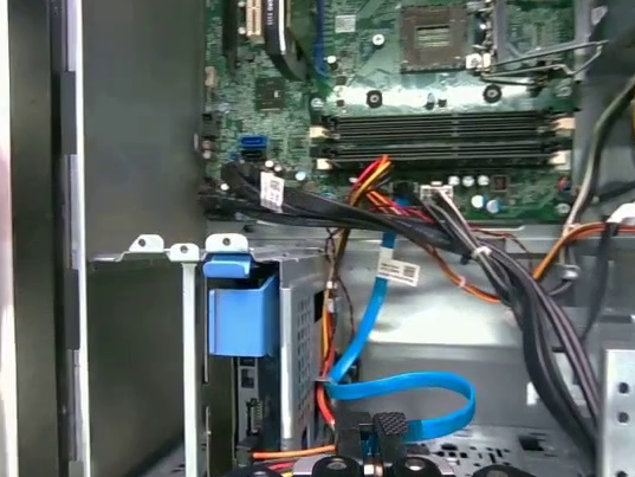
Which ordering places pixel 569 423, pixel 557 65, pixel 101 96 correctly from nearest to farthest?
1. pixel 569 423
2. pixel 101 96
3. pixel 557 65

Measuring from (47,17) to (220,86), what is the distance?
0.158 metres

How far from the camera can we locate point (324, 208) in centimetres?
24.4

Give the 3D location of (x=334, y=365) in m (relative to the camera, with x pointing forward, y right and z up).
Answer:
(0.265, 0.010, -0.072)

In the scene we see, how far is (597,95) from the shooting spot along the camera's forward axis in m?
0.289

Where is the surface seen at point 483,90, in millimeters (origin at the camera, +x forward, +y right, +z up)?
(296, 105, 94)

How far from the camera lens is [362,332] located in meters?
0.267

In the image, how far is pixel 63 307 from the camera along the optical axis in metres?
0.184

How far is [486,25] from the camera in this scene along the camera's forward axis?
0.291m

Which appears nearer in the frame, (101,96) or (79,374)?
(79,374)

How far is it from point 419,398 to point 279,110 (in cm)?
22.1

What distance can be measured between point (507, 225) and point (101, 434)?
0.253 m

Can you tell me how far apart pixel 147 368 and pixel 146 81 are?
0.511ft

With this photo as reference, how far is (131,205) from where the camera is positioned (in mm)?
236

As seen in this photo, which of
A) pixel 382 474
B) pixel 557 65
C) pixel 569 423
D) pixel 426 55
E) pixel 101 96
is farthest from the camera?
pixel 426 55

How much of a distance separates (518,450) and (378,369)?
0.339 ft

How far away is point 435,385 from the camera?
7.67 inches

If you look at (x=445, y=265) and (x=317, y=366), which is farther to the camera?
(x=445, y=265)

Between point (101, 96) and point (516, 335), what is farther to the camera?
point (516, 335)

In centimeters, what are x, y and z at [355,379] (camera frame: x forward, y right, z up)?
(28.9, 2.4, -8.8)

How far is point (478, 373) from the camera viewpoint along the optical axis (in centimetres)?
31.3

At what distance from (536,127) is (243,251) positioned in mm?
204

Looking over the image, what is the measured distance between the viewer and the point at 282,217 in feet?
0.852
